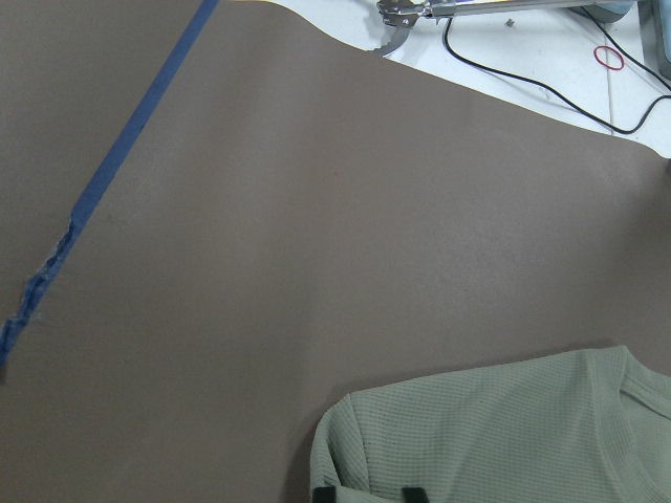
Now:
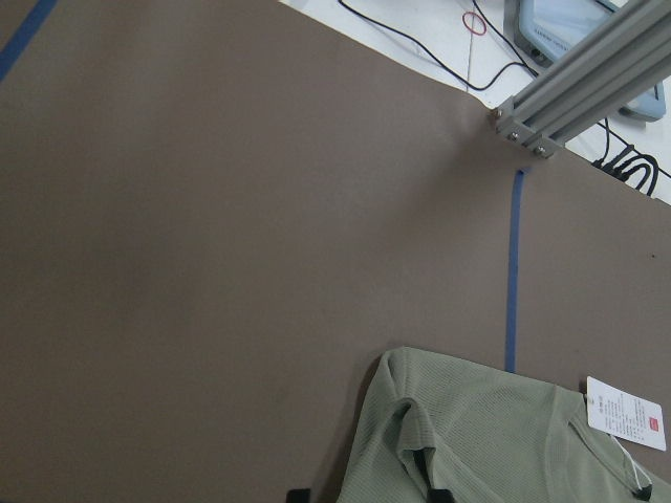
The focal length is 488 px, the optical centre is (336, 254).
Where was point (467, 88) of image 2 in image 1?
[612, 132]
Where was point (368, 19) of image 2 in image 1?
[486, 68]
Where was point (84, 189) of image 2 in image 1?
[193, 310]
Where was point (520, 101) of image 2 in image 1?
out of view
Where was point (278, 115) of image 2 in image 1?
[409, 196]
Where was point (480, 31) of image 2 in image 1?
[617, 66]
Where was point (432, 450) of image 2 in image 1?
out of view
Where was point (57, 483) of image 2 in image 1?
out of view
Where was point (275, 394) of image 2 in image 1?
out of view
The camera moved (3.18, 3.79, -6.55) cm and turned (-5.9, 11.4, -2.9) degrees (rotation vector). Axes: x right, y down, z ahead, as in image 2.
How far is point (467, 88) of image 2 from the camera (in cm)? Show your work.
In image 1: (612, 132)
Lens distortion: small
Corrected for the turn = (612, 132) rotated by (5.9, -11.4, 2.9) degrees = (508, 101)
Shift in x = 508 - 467 = 41 px
Pixels from centre = 508 - 336 = 172 px
Depth = (focal length · move right - pixels from centre · move ahead) / shift = (488 · 3.18 - 172 · (-6.55)) / 41 = (1551.84 - (-1126.6)) / 41 = 2678.44 / 41 = 65.3 cm
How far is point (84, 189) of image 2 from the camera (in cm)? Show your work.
In image 1: (193, 310)
Lens distortion: small
Corrected for the turn = (193, 310) rotated by (5.9, -11.4, 2.9) degrees = (79, 251)
Shift in y = 251 - 189 = 62 px
Pixels from centre = 251 - 254 = -3 px
Depth = (focal length · move down - pixels from centre · move ahead) / shift = (488 · 3.79 - (-3) · (-6.55)) / 62 = (1849.52 - 19.65) / 62 = 1829.87 / 62 = 29.5 cm
